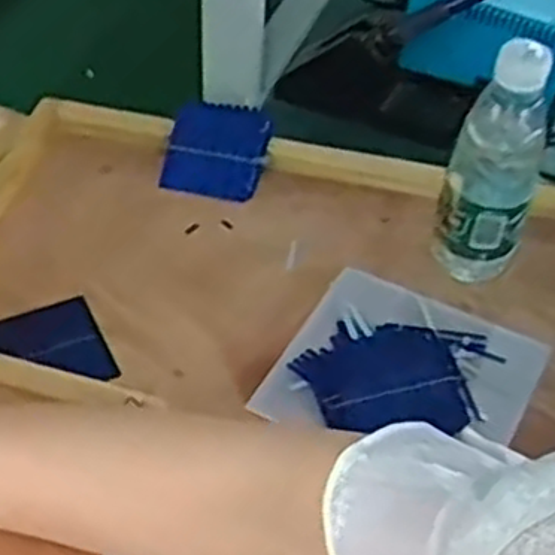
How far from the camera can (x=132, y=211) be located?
76.2cm

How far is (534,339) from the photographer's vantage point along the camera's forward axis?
2.265ft

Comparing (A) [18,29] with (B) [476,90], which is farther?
(A) [18,29]

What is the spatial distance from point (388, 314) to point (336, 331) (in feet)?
0.143

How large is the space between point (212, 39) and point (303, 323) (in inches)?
10.39

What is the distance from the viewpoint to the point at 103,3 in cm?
131.7

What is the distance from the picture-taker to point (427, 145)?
2.705ft

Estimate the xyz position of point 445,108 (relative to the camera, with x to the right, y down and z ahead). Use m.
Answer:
(0.140, -0.141, 0.845)

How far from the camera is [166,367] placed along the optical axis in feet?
2.145

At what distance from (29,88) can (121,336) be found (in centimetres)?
83.9

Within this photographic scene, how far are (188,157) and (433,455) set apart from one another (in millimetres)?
455

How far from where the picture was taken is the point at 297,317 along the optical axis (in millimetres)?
707

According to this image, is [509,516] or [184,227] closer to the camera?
[509,516]

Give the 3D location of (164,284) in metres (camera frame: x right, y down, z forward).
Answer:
(-0.081, 0.005, 0.706)

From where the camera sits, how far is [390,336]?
0.673 meters

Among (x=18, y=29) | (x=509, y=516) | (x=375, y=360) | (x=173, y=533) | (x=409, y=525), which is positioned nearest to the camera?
(x=509, y=516)

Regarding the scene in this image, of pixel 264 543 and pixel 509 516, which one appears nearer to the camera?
pixel 509 516

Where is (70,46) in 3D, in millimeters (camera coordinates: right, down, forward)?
(-288, -320, 1373)

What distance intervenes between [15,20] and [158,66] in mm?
216

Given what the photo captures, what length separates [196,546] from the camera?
41.0 cm

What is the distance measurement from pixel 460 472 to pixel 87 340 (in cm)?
36.1

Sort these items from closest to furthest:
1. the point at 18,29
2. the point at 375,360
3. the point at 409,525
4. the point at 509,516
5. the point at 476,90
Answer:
the point at 509,516
the point at 409,525
the point at 375,360
the point at 476,90
the point at 18,29

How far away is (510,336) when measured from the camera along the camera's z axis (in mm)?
685
